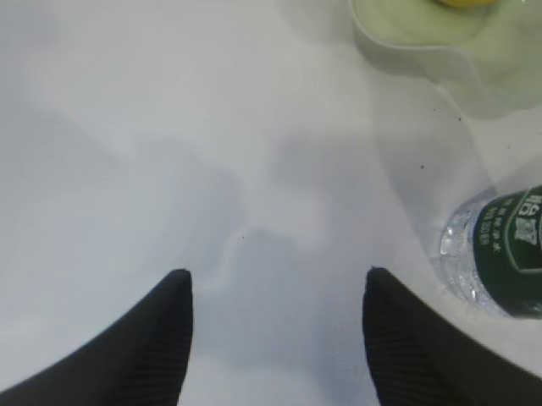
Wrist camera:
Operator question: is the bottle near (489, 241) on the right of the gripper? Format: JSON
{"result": true}
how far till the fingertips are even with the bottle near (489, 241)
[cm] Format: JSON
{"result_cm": 6.6}
